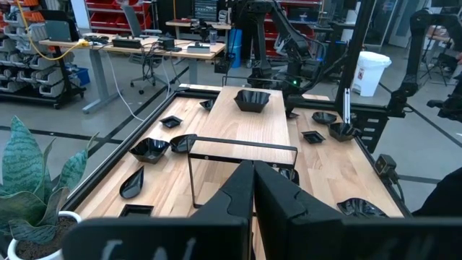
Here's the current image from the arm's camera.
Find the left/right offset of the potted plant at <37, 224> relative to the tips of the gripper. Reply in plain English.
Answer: I need to move sideways to line up with the potted plant at <37, 224>, and the move is 29.4 cm to the left.
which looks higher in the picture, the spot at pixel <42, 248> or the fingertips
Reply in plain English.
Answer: In the picture, the fingertips appear higher than the spot at pixel <42, 248>.
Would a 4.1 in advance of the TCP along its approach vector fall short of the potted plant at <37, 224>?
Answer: yes
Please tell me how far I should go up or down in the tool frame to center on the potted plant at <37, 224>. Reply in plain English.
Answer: The TCP, moving up or down in the gripper frame to center on the potted plant at <37, 224>, needs to go 18.5 cm down.
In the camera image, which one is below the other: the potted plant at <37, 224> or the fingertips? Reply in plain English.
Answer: In the camera image, the potted plant at <37, 224> is below the fingertips.
